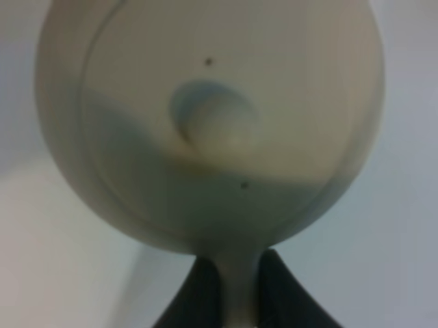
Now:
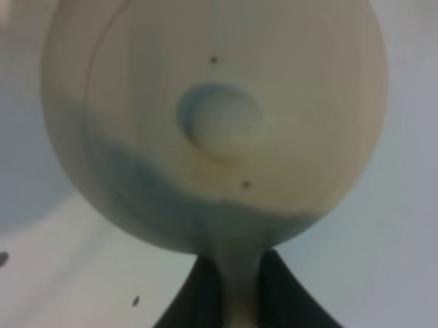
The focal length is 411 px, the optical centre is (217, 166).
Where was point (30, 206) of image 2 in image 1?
out of view
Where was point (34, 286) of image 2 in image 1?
out of view
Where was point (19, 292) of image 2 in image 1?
out of view
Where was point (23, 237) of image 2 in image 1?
out of view
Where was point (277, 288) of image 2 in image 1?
on the gripper
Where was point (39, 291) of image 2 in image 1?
out of view
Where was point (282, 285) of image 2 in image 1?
on the gripper
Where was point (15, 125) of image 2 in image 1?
out of view
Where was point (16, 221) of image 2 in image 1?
out of view
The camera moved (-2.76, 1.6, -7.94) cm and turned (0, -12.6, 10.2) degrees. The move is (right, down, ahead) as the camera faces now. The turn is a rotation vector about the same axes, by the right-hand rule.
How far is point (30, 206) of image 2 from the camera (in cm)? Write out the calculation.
In image 1: out of view, so can't triangulate
Depth by eye: about 16.8 cm
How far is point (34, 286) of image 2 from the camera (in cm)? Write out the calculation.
In image 1: out of view, so can't triangulate
Depth by eye: about 18.7 cm
